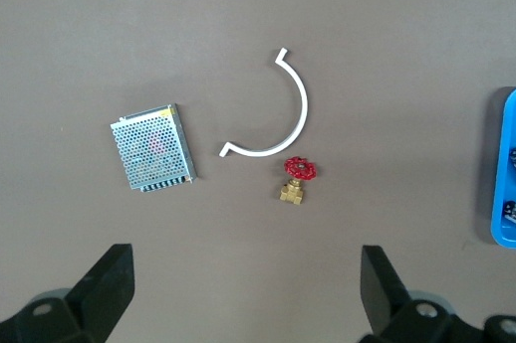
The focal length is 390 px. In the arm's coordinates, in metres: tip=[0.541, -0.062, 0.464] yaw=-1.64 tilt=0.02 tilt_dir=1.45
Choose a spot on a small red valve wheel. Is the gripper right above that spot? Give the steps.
Small red valve wheel: pixel (298, 166)
Going straight down, the gripper lands at: (272, 133)
Offset right in the picture: about 0.041 m
Offset up in the picture: about -0.050 m
Picture right, in the arm's axes = (cos(yaw), sin(yaw)) = (cos(-1.64), sin(-1.64)) = (-0.069, -0.998)
Picture up, in the arm's axes = (-sin(yaw), cos(yaw)) = (0.998, -0.069)
Move = offset right * picture right + offset up * picture up = 0.041 * (-0.069, -0.998) + (-0.050) * (0.998, -0.069) = (-0.053, -0.037) m
Goal = tip + move = (0.541, -0.062) + (-0.053, -0.037) = (0.488, -0.099) m
Distance to move = sqrt((-0.053)^2 + (-0.037)^2) = 0.065 m
Lined up (within 0.02 m)? 0.065 >= 0.02, so no
